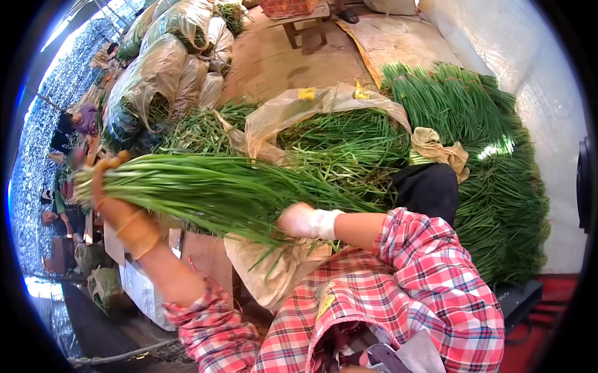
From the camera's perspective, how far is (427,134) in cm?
57.4

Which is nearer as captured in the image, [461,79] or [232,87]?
[461,79]

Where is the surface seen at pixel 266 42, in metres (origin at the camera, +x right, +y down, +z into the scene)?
(-0.271, -1.118, 1.167)

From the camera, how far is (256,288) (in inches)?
16.34

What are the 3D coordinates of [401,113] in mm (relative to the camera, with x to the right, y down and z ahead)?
(393, -286, 641)

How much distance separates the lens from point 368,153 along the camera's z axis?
0.665m

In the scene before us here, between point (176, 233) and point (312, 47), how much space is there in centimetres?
134.4

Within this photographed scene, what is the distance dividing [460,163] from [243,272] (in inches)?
31.66

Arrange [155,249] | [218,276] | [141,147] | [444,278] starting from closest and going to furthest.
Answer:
[444,278]
[155,249]
[218,276]
[141,147]

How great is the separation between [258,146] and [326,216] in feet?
1.313

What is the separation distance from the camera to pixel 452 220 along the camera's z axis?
33.1cm

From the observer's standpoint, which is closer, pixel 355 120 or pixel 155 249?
pixel 155 249

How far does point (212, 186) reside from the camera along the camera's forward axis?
26.2 centimetres

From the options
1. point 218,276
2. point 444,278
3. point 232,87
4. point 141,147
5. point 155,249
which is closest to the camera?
point 444,278

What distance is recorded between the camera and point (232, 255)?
0.448m

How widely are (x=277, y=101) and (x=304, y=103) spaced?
0.119 meters

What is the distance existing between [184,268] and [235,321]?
0.110m

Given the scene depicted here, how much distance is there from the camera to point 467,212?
51.5 centimetres

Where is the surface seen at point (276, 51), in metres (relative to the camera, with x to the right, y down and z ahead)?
(-0.176, -0.970, 1.120)

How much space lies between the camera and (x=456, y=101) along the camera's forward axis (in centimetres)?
57.6

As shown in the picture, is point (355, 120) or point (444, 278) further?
point (355, 120)

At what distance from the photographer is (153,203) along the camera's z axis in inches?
7.46

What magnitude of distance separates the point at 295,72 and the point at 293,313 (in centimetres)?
119.3
